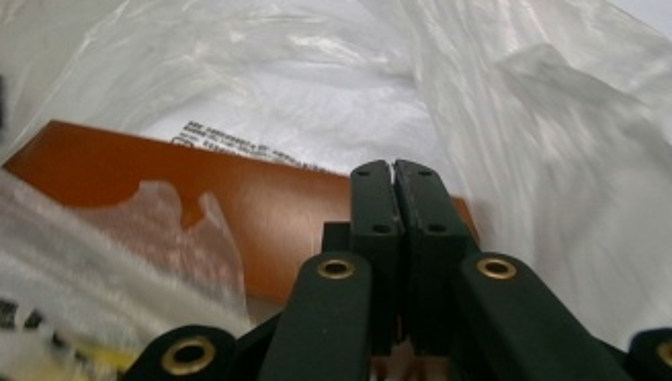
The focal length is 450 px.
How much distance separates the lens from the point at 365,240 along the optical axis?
7.9 centimetres

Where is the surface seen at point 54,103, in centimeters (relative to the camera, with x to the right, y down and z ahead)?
(-15.3, -4.7, 24.5)

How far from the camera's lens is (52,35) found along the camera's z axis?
238 mm

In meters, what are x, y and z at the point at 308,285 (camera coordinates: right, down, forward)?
(-0.004, 0.015, 0.069)

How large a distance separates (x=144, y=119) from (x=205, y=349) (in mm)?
231

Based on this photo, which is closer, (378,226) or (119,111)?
(378,226)

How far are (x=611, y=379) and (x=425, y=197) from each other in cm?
4.8

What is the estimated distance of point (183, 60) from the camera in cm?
27.2

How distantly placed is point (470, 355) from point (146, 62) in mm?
254

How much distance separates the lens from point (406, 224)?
0.09 meters

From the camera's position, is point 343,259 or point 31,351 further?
point 31,351

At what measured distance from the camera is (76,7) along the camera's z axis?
0.781 feet

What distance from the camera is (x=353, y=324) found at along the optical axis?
0.06m

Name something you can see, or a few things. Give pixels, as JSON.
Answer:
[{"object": "orange box", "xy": [257, 205]}, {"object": "bag", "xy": [552, 91]}]

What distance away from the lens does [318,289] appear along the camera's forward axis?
6.8 cm

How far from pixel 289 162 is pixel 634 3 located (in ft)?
0.82

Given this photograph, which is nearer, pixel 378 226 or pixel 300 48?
pixel 378 226

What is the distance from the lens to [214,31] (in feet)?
0.90
